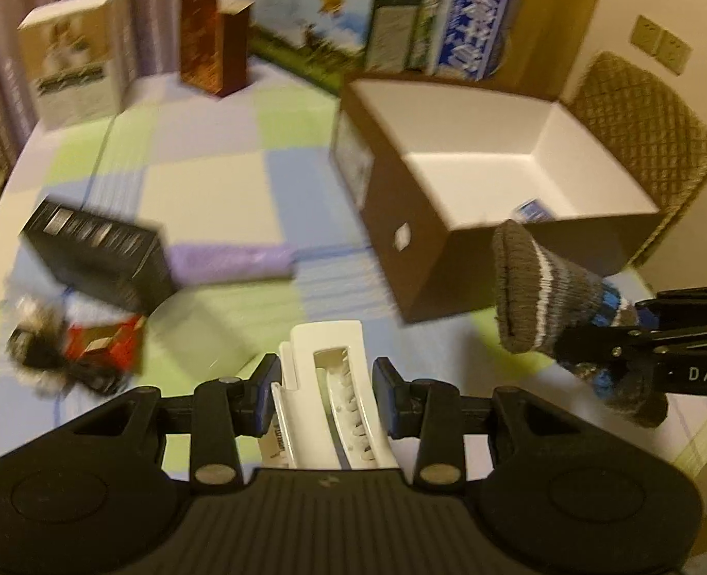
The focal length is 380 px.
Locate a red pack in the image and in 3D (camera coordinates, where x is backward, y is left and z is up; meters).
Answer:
(106,346), at (-0.244, 0.183, -0.046)

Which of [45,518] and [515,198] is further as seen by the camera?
[515,198]

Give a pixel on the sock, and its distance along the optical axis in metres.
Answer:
[539, 290], 0.175 metres

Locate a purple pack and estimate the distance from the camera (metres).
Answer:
(230, 264), 0.319 metres

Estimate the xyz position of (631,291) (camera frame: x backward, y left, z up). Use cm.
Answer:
(-42.0, -37.5, -0.9)

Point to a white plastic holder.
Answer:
[325, 388]

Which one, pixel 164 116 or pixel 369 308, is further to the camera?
pixel 164 116

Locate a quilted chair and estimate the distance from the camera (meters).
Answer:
(647, 135), 0.661 meters

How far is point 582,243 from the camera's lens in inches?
12.47

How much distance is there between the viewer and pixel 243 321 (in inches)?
12.18

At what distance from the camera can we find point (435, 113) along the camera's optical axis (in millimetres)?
444

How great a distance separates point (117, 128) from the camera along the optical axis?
0.434 m

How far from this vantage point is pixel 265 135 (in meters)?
0.467

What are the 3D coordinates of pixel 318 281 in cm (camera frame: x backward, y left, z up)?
(-34.8, 3.1, 0.6)

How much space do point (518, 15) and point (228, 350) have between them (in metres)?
0.907

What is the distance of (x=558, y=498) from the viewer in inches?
2.01

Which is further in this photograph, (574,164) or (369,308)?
(574,164)

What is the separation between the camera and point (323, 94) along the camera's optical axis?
56.1 cm

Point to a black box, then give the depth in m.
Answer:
(101, 253), 0.230 m

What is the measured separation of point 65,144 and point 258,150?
0.946 feet

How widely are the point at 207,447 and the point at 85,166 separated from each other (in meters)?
0.473

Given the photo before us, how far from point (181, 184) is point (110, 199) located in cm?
8.5

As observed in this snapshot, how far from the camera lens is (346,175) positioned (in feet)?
1.337
